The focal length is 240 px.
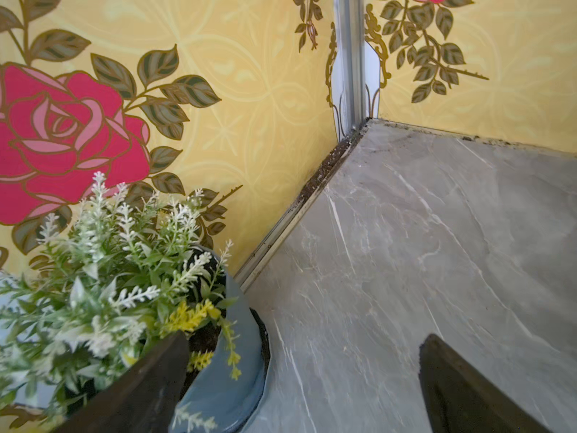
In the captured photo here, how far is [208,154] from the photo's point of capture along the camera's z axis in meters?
0.298

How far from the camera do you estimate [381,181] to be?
39.0 cm

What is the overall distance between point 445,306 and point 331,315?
0.124 m

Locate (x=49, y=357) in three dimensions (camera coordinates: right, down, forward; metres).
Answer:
(-0.136, 0.075, 0.144)

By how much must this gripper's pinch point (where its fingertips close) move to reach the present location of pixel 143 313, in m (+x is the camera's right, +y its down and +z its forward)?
(-0.086, 0.004, 0.046)

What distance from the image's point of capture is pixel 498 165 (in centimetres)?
35.0

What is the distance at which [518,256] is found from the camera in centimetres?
27.1

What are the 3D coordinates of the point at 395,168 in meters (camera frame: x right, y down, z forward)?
(0.181, -0.076, 0.400)

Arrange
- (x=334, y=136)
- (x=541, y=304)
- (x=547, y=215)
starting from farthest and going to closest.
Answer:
(x=334, y=136), (x=547, y=215), (x=541, y=304)

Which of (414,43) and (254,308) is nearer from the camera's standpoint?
(254,308)

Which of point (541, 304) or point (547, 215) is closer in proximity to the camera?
point (541, 304)

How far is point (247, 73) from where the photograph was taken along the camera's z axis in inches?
11.80

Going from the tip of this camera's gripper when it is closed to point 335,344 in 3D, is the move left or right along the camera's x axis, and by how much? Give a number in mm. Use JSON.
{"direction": "right", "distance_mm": 48}

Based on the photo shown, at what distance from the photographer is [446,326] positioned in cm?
24.9

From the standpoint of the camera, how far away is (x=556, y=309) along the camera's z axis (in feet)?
0.765

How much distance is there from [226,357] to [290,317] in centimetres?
13.3

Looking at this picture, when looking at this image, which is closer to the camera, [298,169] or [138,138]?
[138,138]

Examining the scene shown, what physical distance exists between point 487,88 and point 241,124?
0.387m

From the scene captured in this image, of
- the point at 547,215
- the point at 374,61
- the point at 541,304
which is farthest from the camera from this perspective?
the point at 374,61

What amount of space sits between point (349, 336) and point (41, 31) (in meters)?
0.357

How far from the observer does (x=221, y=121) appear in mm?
295

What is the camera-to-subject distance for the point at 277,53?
327 mm

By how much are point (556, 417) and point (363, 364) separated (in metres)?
0.153

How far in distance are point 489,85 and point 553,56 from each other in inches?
2.81

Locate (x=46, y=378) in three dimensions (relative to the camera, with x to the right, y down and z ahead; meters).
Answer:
(-0.140, 0.088, 0.148)

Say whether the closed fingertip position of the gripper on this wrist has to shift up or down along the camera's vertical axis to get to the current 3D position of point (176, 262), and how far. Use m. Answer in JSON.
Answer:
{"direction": "up", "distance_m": 0.019}

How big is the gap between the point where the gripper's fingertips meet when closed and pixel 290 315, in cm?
21.2
